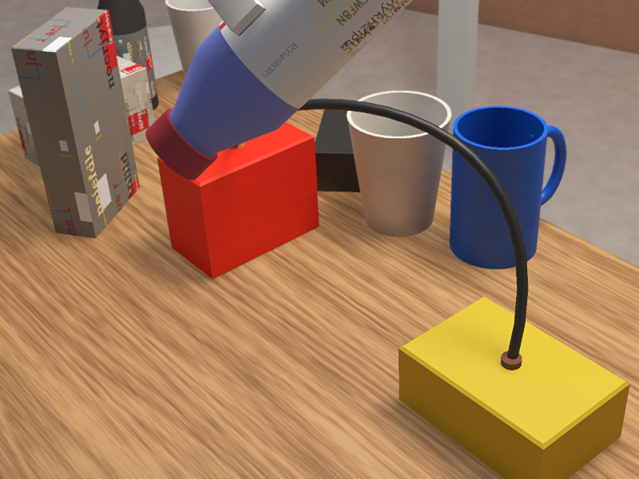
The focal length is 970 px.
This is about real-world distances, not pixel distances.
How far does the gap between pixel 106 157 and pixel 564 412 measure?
1.554 feet

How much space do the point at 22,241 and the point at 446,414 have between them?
436 mm

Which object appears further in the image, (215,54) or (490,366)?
(490,366)

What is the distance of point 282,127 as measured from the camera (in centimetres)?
83.1

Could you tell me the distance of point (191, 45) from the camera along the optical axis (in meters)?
1.065

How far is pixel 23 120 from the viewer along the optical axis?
0.965 meters

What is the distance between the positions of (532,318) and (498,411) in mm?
168

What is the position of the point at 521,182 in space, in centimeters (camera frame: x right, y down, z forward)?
(15.9, -4.5, 76.1)

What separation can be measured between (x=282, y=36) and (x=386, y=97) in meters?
0.480

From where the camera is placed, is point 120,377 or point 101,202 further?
point 101,202

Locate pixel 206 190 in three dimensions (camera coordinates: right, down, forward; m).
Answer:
(-0.089, -0.039, 0.765)

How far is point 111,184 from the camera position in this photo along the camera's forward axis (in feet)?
2.908

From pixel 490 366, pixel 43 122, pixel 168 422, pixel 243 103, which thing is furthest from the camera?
pixel 43 122

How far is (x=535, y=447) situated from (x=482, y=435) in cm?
4.7

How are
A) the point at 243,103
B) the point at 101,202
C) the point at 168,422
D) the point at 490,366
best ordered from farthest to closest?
the point at 101,202
the point at 168,422
the point at 490,366
the point at 243,103

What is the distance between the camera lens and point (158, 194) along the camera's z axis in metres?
0.931

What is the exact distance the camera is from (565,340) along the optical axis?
28.65 inches

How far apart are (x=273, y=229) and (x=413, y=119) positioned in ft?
0.762

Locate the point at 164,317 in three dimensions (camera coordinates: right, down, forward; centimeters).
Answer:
(-12.3, 6.2, 77.4)

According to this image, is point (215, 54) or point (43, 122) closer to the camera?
point (215, 54)

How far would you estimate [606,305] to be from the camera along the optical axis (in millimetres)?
760

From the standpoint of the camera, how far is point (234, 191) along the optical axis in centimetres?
78.5

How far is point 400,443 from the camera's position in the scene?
2.131 feet
